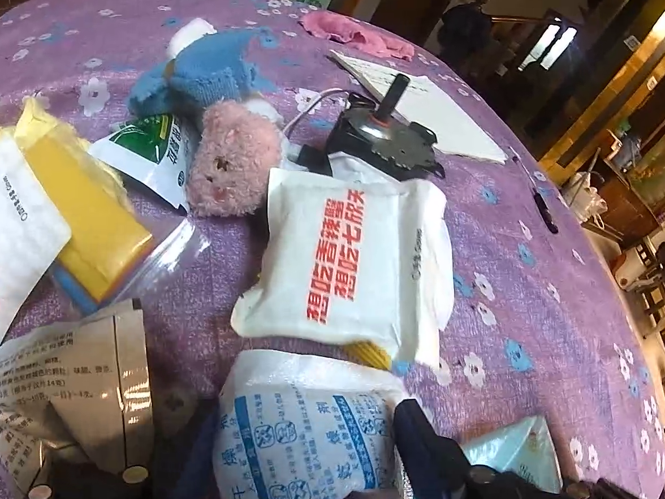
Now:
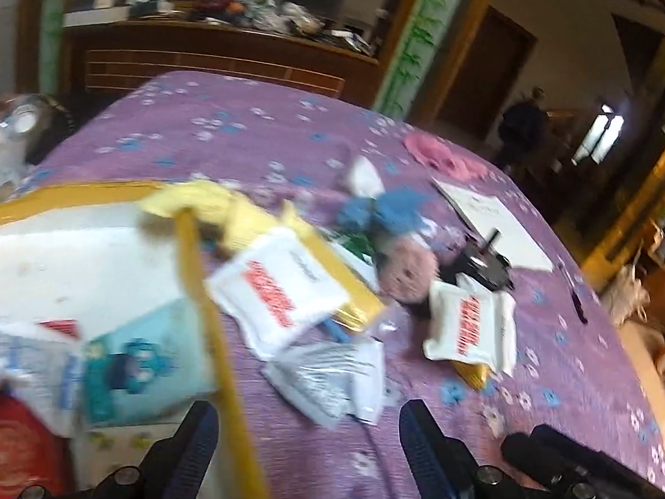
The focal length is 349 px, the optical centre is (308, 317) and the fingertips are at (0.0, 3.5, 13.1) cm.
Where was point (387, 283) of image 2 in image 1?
[194, 188]
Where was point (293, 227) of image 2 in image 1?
[20, 136]
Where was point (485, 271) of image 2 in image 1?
[386, 146]
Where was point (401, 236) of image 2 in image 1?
[217, 103]
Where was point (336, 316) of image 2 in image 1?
[71, 272]
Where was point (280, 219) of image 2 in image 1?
[14, 131]
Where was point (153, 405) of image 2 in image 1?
out of view
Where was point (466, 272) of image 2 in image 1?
[348, 151]
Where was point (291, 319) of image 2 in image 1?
out of view
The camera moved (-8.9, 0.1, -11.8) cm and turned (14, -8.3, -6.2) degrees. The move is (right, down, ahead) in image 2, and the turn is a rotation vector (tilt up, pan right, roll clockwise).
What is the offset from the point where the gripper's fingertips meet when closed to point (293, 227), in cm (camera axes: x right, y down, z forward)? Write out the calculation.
Same point in image 1: (20, 136)
Lens distortion: too large to triangulate
Depth by eye ~ 24.9 cm
Right of the camera = (x - centre x) * depth / focal length = (293 - 308) * 24.9 / 349 = -1.1 cm
Down from the camera = (y - centre y) * depth / focal length = (227 - 317) * 24.9 / 349 = -6.4 cm
From the fingertips = (right, down, depth) - fingertips = (-1.1, -6.4, 24.9) - (0.0, 3.5, 13.1) = (-1.1, -9.9, 11.8) cm
Would the fingertips close on that exact spot? no
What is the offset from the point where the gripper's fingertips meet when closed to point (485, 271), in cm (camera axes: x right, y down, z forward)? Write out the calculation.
Same point in image 1: (386, 146)
Lens distortion: too large to triangulate
Depth by eye ~ 27.5 cm
Right of the camera ~ 15.4 cm
Down from the camera ~ -4.0 cm
From the fingertips = (right, down, depth) - fingertips = (15.4, -4.0, 27.5) - (0.0, 3.5, 13.1) = (15.4, -7.5, 14.4) cm
Would the fingertips close on that exact spot? no
